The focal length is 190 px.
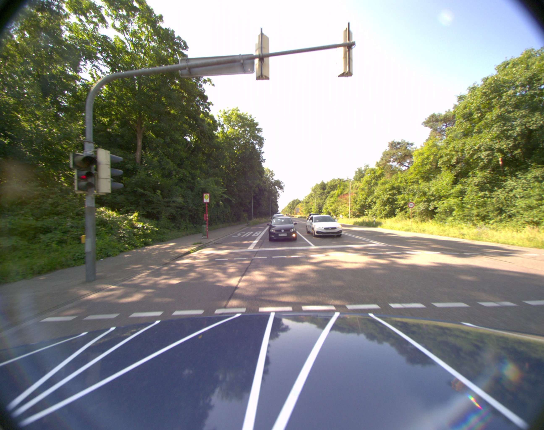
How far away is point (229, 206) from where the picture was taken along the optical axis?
28.9m

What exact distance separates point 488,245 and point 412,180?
21.0 metres

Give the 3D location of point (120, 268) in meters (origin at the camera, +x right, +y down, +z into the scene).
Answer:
(-5.36, 1.81, 6.72)

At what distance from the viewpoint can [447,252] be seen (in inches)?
311

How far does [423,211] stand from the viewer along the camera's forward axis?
22.8 metres

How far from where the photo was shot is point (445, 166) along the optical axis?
21.4 meters

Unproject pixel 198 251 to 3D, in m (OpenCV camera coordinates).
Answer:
(-3.74, 1.72, 9.59)

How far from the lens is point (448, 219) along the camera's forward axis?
18.8 metres

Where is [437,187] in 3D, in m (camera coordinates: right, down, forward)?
(16.21, -2.90, 18.86)

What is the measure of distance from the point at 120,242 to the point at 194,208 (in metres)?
7.16

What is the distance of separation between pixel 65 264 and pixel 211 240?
6.85m

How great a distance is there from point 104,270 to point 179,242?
18.9 ft

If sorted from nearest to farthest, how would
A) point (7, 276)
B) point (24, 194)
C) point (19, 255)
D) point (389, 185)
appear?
1. point (7, 276)
2. point (19, 255)
3. point (24, 194)
4. point (389, 185)

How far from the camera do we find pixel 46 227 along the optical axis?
7.87 metres

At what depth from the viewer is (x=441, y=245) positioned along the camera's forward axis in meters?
9.81

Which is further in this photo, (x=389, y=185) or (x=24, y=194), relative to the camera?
(x=389, y=185)

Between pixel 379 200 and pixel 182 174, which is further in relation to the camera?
pixel 379 200

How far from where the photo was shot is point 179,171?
17.0 meters

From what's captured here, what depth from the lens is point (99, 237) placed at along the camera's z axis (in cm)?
905

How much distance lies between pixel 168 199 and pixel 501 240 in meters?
21.6

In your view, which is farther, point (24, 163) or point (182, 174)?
point (182, 174)

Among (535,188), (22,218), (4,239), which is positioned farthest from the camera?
(535,188)

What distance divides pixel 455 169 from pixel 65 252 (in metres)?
33.1
